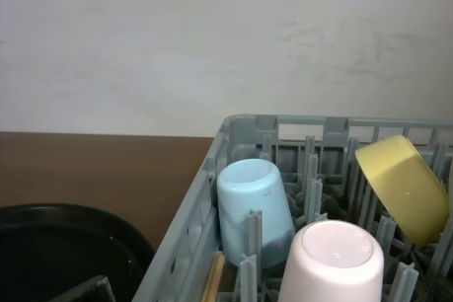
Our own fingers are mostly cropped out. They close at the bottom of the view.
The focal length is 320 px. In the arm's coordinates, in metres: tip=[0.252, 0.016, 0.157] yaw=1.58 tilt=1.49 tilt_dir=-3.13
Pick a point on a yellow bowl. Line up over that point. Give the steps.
Yellow bowl: pixel (402, 179)
Going straight down, the gripper lands: below the image
Error right in the image ≈ 0.117 m
Error up in the image ≈ 0.177 m
Image right, in the arm's axes = (cos(yaw), sin(yaw)) = (cos(1.58), sin(1.58)) = (-0.009, 1.000)
Image up, in the arm's axes = (-sin(yaw), cos(yaw)) = (-1.000, -0.009)
Move = error right · image right + error up · image up = 0.117 · (-0.009, 1.000) + 0.177 · (-1.000, -0.009) = (-0.178, 0.115) m
Target = tip + move = (0.252, 0.016) + (-0.178, 0.115) = (0.074, 0.131) m
Distance to move = √((-0.178)² + 0.115²) = 0.212 m
Already lined up (within 0.02 m)? 0.212 ≥ 0.02, so no
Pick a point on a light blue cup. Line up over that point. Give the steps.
Light blue cup: pixel (251, 190)
Going straight down, the gripper lands: below the image
Error right in the image ≈ -0.014 m
Error up in the image ≈ 0.161 m
Image right, in the arm's axes = (cos(yaw), sin(yaw)) = (cos(1.58), sin(1.58)) = (-0.009, 1.000)
Image up, in the arm's axes = (-sin(yaw), cos(yaw)) = (-1.000, -0.009)
Move = error right · image right + error up · image up = -0.014 · (-0.009, 1.000) + 0.161 · (-1.000, -0.009) = (-0.161, -0.015) m
Target = tip + move = (0.252, 0.016) + (-0.161, -0.015) = (0.091, 0.001) m
Distance to move = √((-0.161)² + (-0.015)²) = 0.162 m
Already lined up (within 0.02 m)? 0.162 ≥ 0.02, so no
